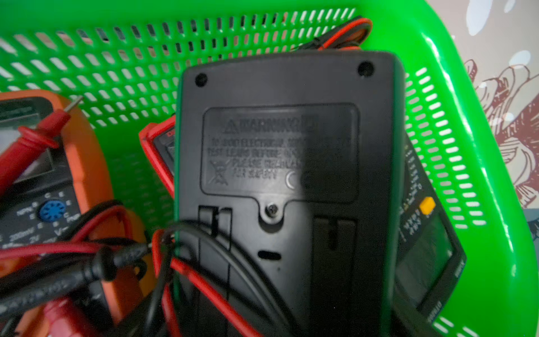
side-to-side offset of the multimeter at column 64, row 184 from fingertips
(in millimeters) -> Best guess: 95 millimeters left.
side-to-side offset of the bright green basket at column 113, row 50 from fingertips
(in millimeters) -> Best guess: 83 millimeters left.
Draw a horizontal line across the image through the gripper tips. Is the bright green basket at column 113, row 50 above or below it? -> The bright green basket at column 113, row 50 appears above the gripper tips in the image.
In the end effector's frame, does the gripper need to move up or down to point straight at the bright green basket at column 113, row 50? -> It's up.
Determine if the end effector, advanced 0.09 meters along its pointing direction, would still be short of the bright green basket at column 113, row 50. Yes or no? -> No
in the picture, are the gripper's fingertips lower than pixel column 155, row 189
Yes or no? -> Yes.
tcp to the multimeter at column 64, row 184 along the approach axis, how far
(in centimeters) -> Close to 1.0 centimeters.
